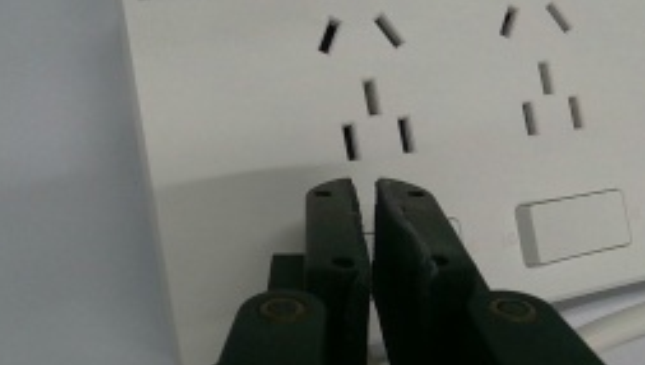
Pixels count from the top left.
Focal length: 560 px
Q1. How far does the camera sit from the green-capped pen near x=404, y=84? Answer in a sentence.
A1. I don't see a green-capped pen.

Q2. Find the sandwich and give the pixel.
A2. I don't see a sandwich.

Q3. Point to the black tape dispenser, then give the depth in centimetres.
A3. I can't spot any black tape dispenser.

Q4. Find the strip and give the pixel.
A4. x=551, y=70

